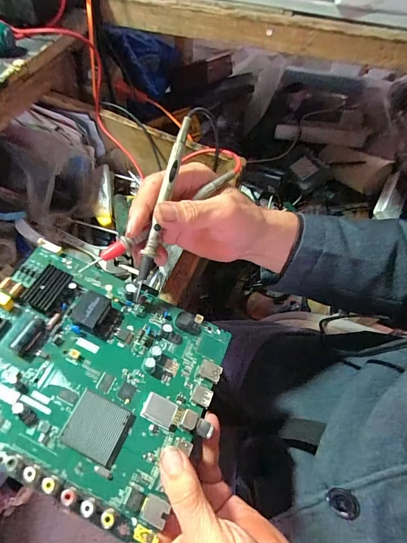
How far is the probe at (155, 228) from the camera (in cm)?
26.6
